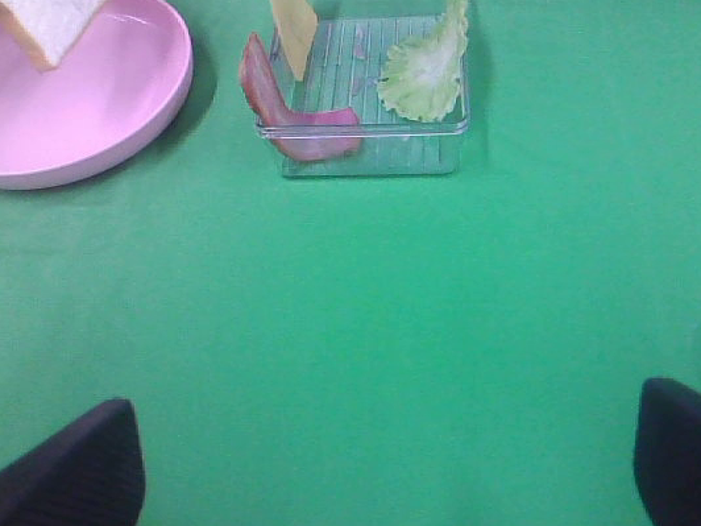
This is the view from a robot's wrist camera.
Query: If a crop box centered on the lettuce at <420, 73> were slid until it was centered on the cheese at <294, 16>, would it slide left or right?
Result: left
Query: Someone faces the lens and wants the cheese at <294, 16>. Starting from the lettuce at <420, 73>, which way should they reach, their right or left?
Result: right
